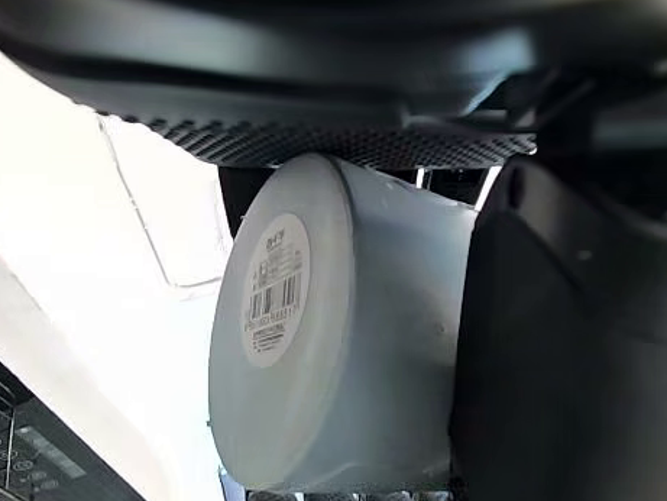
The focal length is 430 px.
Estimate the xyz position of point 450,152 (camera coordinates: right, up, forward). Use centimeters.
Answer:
(2.3, 1.8, 8.4)

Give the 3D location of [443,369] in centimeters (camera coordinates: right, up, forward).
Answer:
(1.9, -2.0, 7.0)

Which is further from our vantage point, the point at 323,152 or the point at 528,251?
the point at 323,152

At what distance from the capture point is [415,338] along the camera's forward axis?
0.069 metres

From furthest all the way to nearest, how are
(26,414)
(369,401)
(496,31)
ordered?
(26,414), (369,401), (496,31)

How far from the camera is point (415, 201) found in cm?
7.9

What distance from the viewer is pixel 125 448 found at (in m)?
0.370

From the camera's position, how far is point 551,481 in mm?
49

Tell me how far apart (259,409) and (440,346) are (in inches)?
1.40

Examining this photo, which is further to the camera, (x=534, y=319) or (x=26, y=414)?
(x=26, y=414)

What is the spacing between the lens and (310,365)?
6.7 cm

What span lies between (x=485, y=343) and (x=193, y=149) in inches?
2.44

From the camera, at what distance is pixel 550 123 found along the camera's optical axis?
2.07 inches

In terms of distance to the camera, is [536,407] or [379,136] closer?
[536,407]

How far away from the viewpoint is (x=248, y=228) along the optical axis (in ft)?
0.323

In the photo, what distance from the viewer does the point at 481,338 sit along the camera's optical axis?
61mm

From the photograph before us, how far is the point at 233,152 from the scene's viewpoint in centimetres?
8.6

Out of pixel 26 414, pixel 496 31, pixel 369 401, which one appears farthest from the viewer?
pixel 26 414

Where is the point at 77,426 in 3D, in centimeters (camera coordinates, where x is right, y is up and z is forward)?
(-19.6, -13.5, 32.8)

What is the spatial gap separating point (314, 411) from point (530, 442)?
0.102 feet

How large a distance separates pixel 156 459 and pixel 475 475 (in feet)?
1.433

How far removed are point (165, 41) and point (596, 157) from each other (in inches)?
1.88
